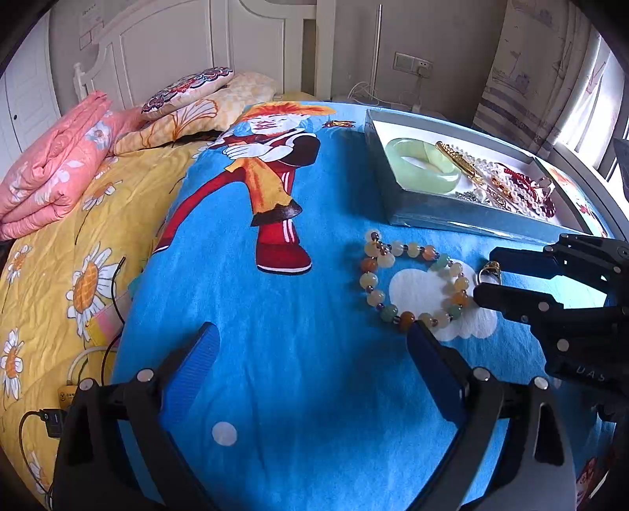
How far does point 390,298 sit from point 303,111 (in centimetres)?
30.3

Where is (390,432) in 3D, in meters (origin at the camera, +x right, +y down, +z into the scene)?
(0.035, 0.081, 0.088)

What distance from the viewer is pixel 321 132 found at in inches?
10.22

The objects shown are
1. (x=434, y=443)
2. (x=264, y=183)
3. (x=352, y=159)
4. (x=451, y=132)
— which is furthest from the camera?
(x=451, y=132)

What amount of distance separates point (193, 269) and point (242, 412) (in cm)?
9.1

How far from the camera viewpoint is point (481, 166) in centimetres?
22.6

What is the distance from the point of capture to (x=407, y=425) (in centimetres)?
8.9

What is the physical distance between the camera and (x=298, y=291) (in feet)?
0.438

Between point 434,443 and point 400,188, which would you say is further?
point 400,188

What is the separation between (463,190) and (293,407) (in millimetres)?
227

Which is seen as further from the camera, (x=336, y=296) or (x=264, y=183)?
(x=264, y=183)

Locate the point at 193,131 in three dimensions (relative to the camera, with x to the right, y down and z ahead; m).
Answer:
(-0.364, -0.385, 0.592)

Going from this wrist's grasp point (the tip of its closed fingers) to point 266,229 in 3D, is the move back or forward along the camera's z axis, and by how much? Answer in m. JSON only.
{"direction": "forward", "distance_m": 0.031}

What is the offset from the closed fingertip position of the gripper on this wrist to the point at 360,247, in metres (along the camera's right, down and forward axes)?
(0.030, -0.043, 0.023)

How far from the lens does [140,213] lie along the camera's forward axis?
0.402 metres

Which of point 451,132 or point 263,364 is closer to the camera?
point 263,364

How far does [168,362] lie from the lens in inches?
2.97

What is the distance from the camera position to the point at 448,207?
14.6cm

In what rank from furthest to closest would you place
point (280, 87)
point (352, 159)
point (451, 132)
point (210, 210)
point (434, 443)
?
point (280, 87)
point (451, 132)
point (352, 159)
point (210, 210)
point (434, 443)

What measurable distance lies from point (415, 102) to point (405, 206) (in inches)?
41.40

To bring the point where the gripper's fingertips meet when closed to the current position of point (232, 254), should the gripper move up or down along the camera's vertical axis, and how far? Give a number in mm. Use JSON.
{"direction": "up", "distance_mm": 37}

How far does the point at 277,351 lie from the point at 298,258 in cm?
5.8

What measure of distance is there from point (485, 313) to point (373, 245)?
0.088 m

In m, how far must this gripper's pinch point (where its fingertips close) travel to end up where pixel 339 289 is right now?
0.023

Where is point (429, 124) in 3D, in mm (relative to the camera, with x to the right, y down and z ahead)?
(144, -168, 245)

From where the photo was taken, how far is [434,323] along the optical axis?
118 mm

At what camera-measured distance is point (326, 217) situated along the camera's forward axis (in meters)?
0.169
